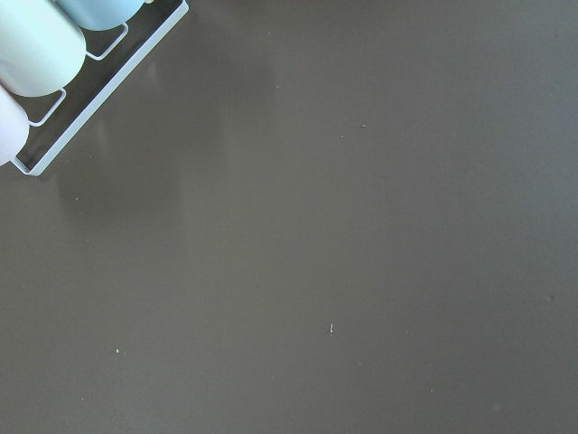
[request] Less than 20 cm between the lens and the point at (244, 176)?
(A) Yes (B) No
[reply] B
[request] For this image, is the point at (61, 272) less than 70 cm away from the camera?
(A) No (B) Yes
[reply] B
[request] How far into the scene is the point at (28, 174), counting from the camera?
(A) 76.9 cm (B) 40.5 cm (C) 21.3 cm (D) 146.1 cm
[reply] B
